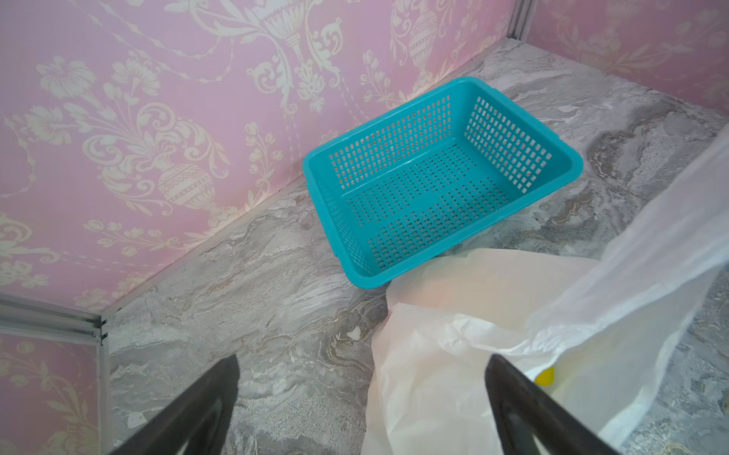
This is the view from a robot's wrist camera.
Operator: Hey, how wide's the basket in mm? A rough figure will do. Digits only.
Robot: 372
